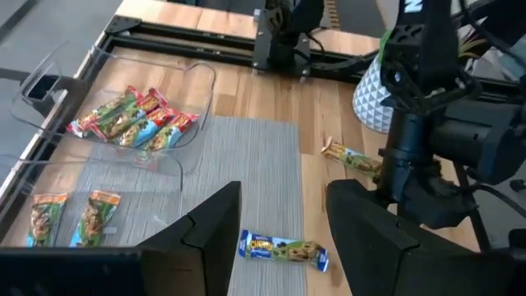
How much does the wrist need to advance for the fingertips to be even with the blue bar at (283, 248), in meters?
0.221 m
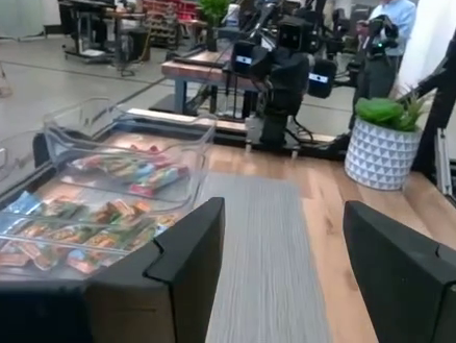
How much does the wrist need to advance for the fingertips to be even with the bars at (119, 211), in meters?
0.314 m
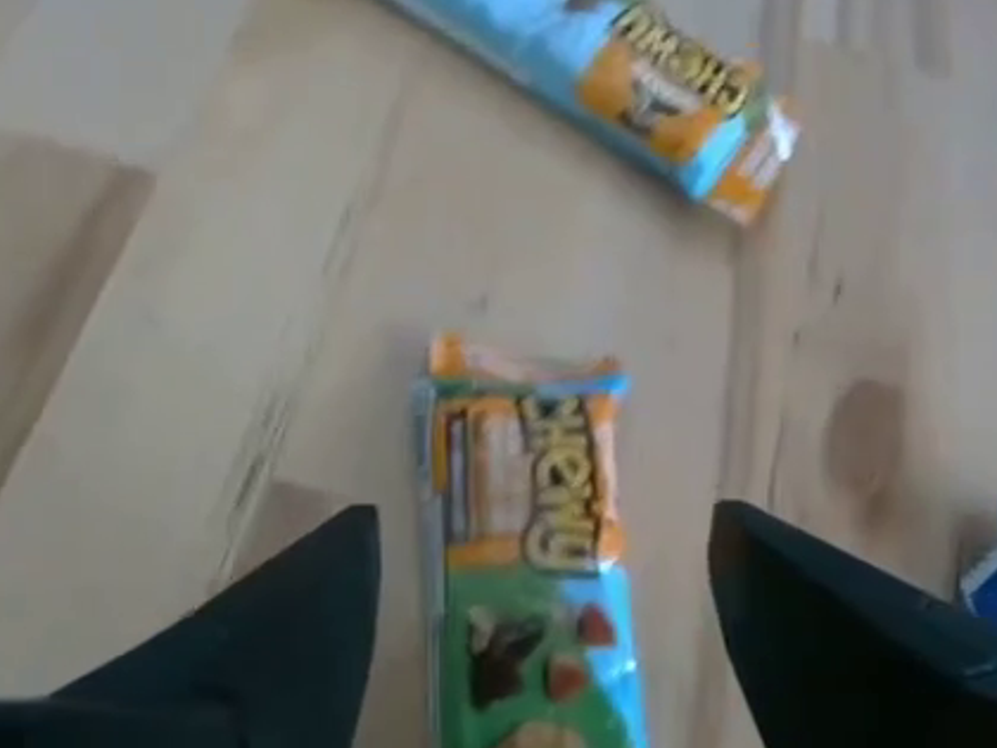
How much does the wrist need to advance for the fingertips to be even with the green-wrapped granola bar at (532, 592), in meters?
0.008 m
